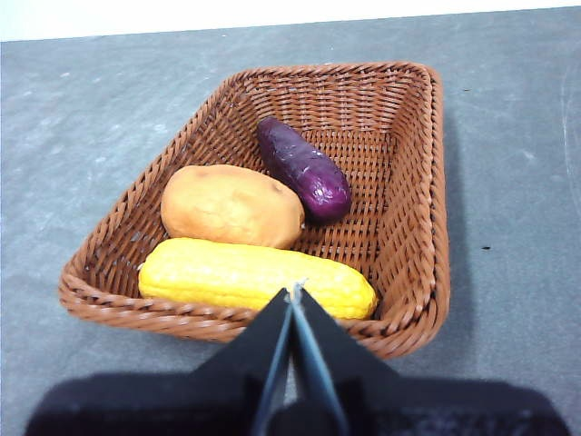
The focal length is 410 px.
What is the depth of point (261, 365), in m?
0.083
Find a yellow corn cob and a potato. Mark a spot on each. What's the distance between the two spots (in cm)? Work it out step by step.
Yellow corn cob: at (184, 270), depth ≈ 21.6 cm
Potato: at (221, 203), depth ≈ 23.6 cm
Gap across the image ≈ 3.9 cm
Depth gap = 23.6 − 21.6 = 2.0 cm
Straight-line distance = √(gap across the image² + depth gap²) = √(3.9² + 2.0²) = 4.4 cm
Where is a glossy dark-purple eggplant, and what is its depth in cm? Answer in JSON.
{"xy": [291, 159], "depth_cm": 28.9}
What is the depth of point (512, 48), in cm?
50.9
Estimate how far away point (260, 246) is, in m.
0.232
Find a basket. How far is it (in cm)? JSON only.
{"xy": [372, 115], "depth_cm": 37.9}
